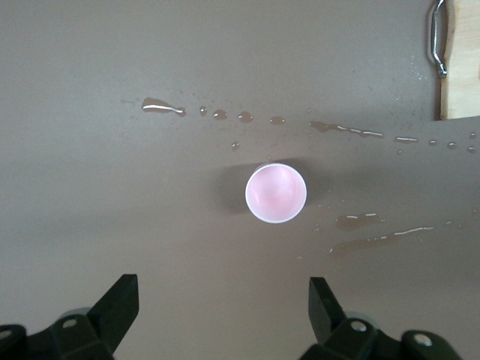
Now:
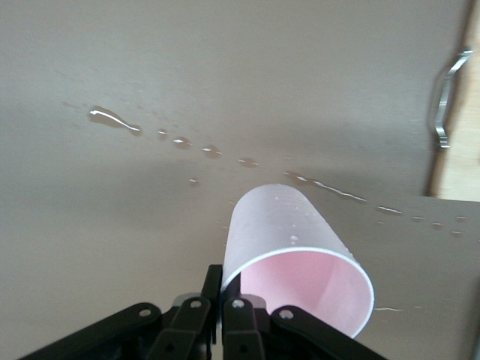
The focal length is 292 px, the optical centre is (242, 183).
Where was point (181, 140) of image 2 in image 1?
[219, 113]
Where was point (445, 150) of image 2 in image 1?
[446, 75]
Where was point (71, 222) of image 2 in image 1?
[142, 198]
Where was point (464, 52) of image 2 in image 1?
out of view
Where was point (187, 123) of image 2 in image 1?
[222, 97]
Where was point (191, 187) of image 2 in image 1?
[234, 151]
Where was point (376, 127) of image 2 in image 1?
[380, 69]
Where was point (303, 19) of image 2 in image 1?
out of view
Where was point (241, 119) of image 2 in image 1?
[265, 85]
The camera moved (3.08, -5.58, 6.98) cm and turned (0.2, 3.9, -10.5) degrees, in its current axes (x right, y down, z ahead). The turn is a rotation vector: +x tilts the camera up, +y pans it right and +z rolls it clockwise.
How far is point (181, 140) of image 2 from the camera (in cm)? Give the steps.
Match in image 1: (219, 113)
Lens distortion: small
Corrected for the turn = (219, 113) rotated by (-0.2, -3.9, 10.5) degrees = (212, 109)
Disparity in x = 212 - 181 = 31 px
Pixels from centre = 212 - 242 = -30 px
Depth = (focal length * move right - pixels from centre * move ahead) / disparity = (292 * 3.08 - (-30) * 6.98) / 31 = (899.36 - (-209.4)) / 31 = 1108.76 / 31 = 35.8 cm
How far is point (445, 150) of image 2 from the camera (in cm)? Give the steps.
Match in image 1: (446, 75)
Lens distortion: small
Corrected for the turn = (446, 75) rotated by (-0.2, -3.9, 10.5) degrees = (433, 116)
Disparity in y = 116 - 150 = -34 px
Pixels from centre = 116 - 183 = -67 px
Depth = (focal length * move down - pixels from centre * move ahead) / disparity = (292 * (-5.58) - (-67) * 6.98) / (-34) = (-1629.36 - (-467.66)) / (-34) = -1161.7 / (-34) = 34.2 cm
